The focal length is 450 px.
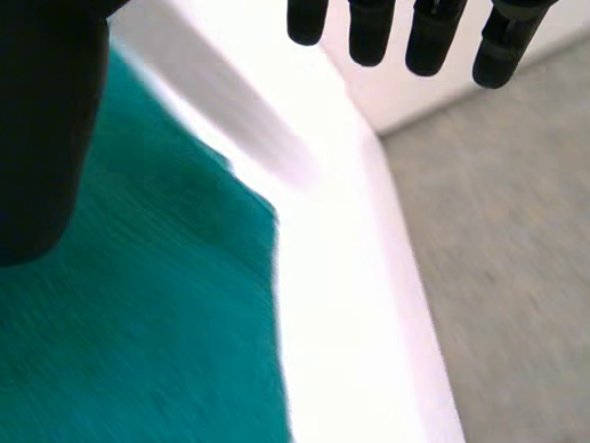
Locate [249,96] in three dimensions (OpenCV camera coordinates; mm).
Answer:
(-41, -111, 399)

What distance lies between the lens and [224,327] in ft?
0.811

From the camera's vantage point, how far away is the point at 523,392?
582mm

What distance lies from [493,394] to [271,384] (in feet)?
1.494

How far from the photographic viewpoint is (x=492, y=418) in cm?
58.7

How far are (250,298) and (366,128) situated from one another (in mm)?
613

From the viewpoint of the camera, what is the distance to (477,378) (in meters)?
0.618

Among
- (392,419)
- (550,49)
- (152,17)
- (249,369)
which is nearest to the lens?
(249,369)

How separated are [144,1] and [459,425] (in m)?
0.605

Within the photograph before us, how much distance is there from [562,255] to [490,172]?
182 millimetres

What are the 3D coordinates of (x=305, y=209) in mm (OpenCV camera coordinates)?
(9, -11, 411)

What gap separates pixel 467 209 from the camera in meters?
0.743

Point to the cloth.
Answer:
(96,353)

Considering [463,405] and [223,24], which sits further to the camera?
[463,405]

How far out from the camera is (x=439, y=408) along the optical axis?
54.4cm

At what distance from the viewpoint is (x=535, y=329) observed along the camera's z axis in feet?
1.989

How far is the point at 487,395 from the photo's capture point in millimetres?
602
